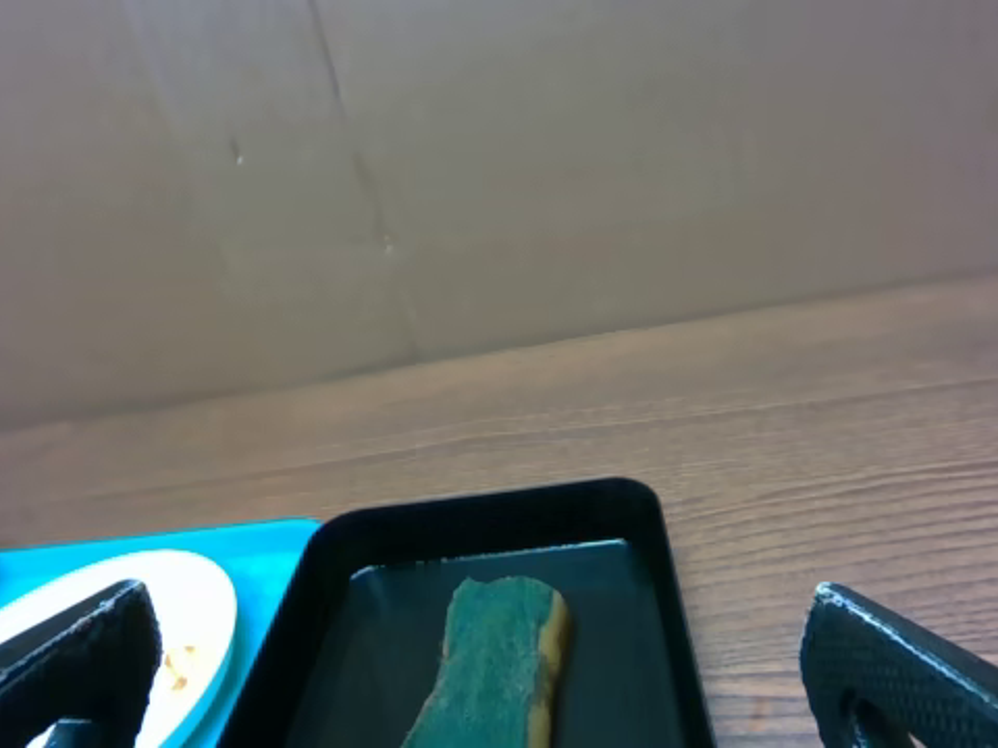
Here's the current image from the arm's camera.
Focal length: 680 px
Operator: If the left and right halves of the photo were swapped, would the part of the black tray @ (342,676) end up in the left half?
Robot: No
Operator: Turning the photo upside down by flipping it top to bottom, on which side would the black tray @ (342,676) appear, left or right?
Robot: Left
